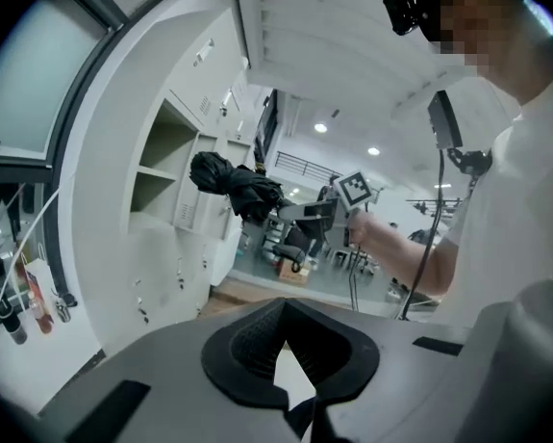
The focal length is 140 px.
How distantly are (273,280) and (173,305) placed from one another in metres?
1.23

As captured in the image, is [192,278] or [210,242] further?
[210,242]

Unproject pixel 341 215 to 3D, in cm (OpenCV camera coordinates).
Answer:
(12.2, -1.2, 25.6)

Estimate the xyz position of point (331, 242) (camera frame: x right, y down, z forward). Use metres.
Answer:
(0.114, 0.043, 0.288)

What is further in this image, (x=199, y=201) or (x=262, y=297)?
(x=262, y=297)

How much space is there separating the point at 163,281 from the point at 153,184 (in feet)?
1.49

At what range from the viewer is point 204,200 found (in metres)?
0.56

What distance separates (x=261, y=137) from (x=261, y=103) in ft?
6.24

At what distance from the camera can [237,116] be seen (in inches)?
30.74

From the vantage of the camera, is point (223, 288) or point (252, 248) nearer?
point (223, 288)

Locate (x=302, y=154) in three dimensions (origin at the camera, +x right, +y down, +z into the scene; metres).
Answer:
(1.133, -2.969, 6.064)

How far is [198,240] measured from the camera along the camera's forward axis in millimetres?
826

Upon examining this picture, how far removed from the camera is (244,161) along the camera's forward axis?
21.90 inches

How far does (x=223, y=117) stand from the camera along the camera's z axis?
0.65 metres

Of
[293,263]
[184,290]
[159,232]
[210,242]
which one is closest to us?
[159,232]

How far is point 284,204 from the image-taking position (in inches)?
11.95

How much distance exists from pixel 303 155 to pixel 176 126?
628.0 centimetres

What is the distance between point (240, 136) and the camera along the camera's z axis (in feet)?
3.14

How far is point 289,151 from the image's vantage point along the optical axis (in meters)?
6.09

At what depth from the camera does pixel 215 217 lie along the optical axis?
0.57m

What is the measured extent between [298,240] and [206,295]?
1.48 m

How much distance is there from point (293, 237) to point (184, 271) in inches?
66.20

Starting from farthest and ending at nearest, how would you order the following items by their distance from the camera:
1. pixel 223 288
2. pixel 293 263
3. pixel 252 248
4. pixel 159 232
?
1. pixel 252 248
2. pixel 293 263
3. pixel 223 288
4. pixel 159 232
